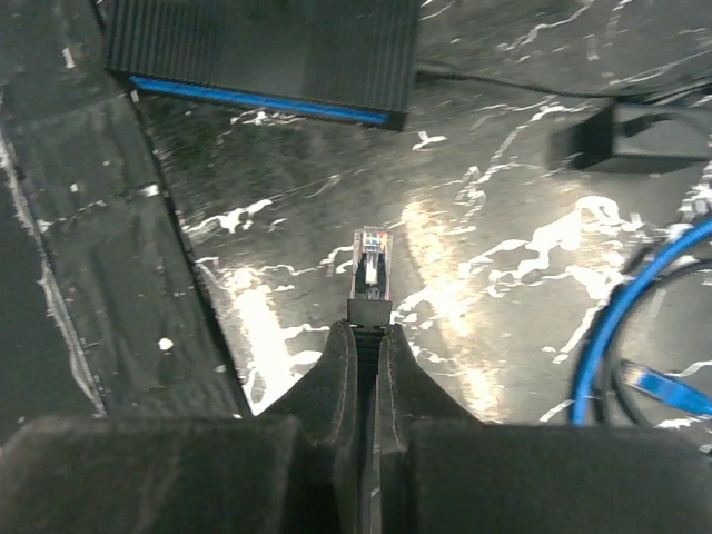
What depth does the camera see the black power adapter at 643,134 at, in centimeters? Approximately 21.6 centimeters
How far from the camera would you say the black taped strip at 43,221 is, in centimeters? Approximately 24.4 centimeters
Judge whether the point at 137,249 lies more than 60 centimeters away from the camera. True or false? False
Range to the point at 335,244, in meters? Approximately 0.247 meters
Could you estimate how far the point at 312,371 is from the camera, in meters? Approximately 0.102 meters
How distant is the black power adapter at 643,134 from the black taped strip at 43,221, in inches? Approximately 11.5 inches
